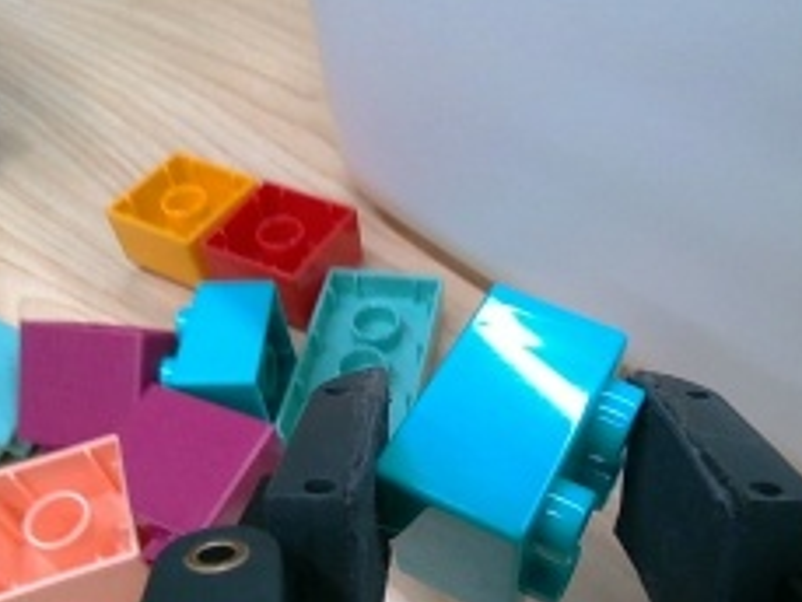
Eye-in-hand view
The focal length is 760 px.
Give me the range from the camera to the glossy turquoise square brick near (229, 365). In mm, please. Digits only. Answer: 168
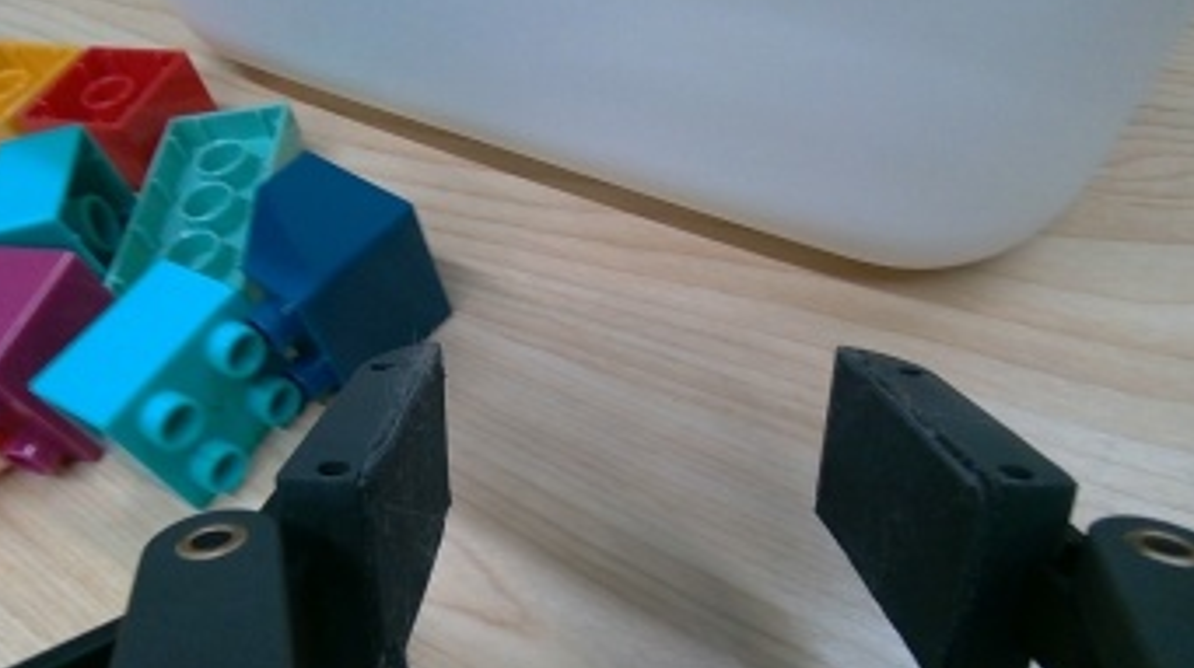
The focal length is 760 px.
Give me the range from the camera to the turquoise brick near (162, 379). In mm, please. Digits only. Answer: 124
